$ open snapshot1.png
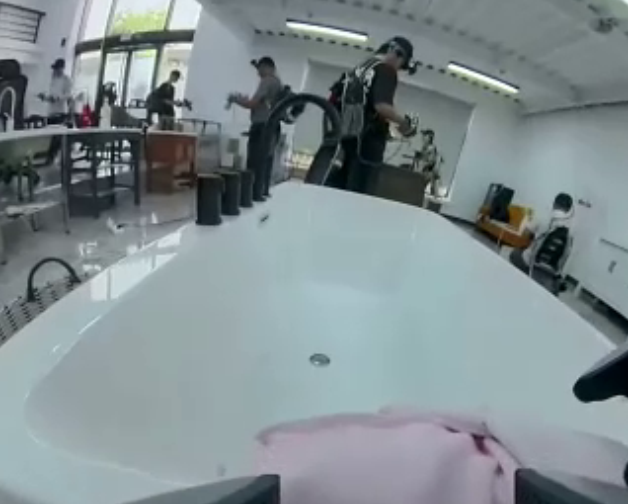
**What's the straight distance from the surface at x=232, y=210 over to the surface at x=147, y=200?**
About 340 centimeters apart.

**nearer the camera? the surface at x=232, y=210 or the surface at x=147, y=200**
The surface at x=232, y=210 is nearer.

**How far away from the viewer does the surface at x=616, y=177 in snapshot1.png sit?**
Depth: 264 centimeters.

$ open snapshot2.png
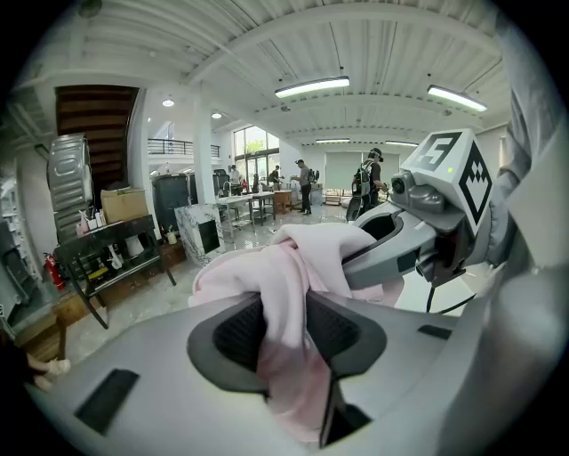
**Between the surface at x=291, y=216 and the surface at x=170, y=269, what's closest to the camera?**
The closer one is the surface at x=170, y=269.

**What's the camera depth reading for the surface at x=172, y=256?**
Approximately 160 centimeters.

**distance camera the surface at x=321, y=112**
Depth: 275 centimeters.

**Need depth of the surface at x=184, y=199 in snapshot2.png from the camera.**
I'd say 195 centimeters.

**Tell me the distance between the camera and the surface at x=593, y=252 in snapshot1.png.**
Estimated at 242 centimeters.

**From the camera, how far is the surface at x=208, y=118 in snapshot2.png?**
173 centimeters or so.

